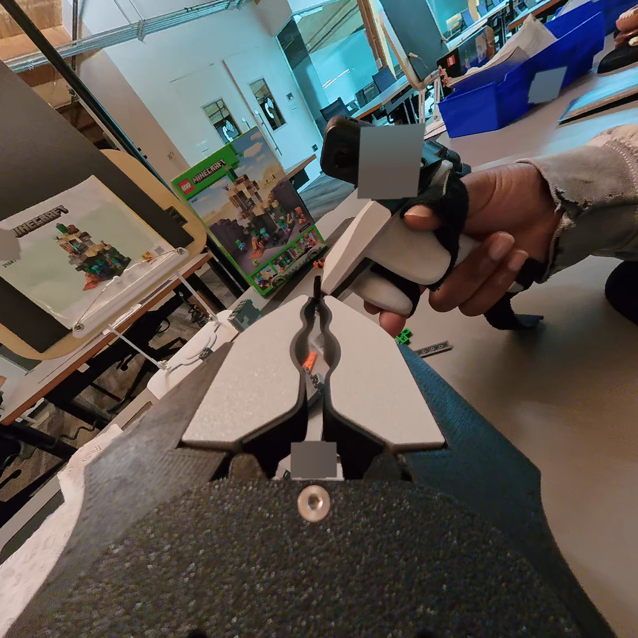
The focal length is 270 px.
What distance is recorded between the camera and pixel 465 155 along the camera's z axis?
0.644 m

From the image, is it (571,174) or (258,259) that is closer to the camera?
(571,174)

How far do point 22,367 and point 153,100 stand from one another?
4070mm

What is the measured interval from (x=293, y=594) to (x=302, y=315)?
83 millimetres

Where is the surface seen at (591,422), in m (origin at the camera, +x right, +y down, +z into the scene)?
(0.172, 0.066, 0.169)

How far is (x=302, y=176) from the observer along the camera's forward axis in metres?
2.121

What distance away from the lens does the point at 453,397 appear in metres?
0.075

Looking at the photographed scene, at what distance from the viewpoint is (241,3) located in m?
4.325

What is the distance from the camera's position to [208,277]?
13.637 ft

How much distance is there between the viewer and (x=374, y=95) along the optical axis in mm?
4921

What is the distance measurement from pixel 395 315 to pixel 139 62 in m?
5.625

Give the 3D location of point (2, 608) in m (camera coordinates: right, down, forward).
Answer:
(-0.348, 0.318, 0.294)

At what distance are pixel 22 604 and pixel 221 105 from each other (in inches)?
231.94

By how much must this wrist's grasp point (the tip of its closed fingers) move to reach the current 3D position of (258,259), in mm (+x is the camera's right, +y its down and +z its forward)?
(-127, -117, 418)

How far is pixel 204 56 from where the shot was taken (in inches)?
166.45

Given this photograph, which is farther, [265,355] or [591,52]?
[591,52]

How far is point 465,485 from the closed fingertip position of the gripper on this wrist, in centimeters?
10.3

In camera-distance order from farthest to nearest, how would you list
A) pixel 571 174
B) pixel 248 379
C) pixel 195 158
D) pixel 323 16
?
pixel 323 16, pixel 195 158, pixel 571 174, pixel 248 379

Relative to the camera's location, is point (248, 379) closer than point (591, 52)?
Yes

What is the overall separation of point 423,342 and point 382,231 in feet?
0.563

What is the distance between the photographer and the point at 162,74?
3.905 m

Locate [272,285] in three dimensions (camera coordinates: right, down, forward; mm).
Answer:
(-100, -73, 583)

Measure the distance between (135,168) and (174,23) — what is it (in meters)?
5.283

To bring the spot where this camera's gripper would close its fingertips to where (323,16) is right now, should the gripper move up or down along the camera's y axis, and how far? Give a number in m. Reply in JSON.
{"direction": "up", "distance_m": 5.382}

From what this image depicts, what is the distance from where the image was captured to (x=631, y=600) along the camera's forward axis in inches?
4.68

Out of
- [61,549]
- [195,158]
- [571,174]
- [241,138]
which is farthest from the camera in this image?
[195,158]

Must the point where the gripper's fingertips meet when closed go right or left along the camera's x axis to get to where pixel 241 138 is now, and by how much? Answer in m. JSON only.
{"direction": "left", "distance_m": 0.142}
